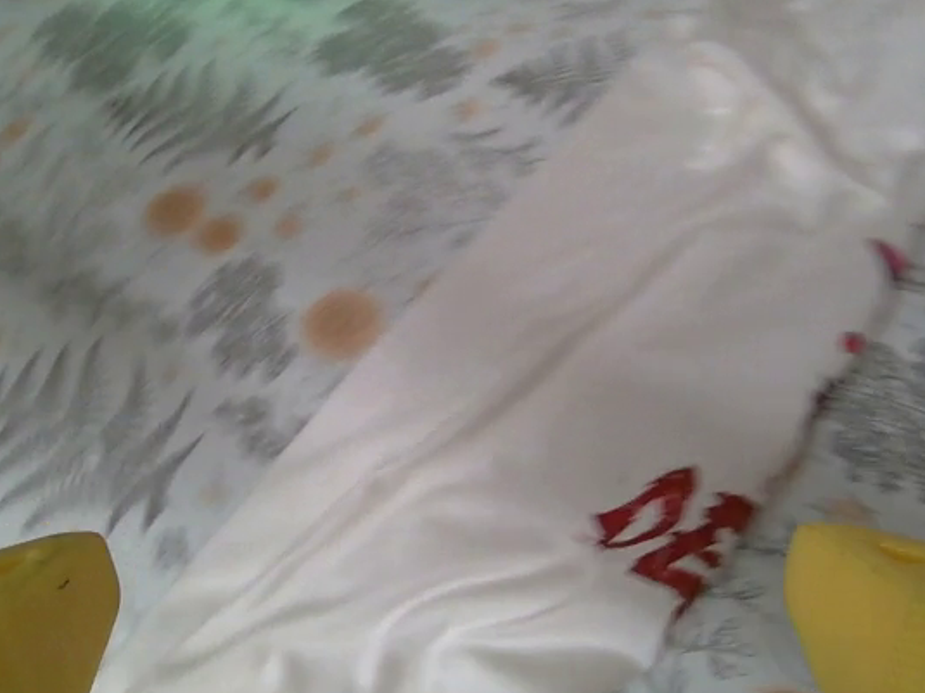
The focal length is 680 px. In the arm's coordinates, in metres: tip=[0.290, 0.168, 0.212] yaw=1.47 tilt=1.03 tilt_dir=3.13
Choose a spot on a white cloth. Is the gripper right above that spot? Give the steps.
White cloth: at (642, 322)
Spot straight below the gripper: (526, 676)
Gap right in the picture ≈ 0.068 m
Gap up in the picture ≈ 0.150 m
Picture right, in the arm's axes = (cos(yaw), sin(yaw)) = (cos(1.47), sin(1.47)) = (0.101, 0.995)
Picture up, in the arm's axes = (-sin(yaw), cos(yaw)) = (-0.995, 0.101)
Move = gap right × picture right + gap up × picture up = 0.068 × (0.101, 0.995) + 0.150 × (-0.995, 0.101) = (-0.142, 0.083) m
New position = tip + move = (0.290, 0.168) + (-0.142, 0.083) = (0.148, 0.251) m
Length of the move = √((-0.142)² + 0.083²) = 0.164 m
Lined up (within 0.02 m)? 0.164 ≥ 0.02, so no
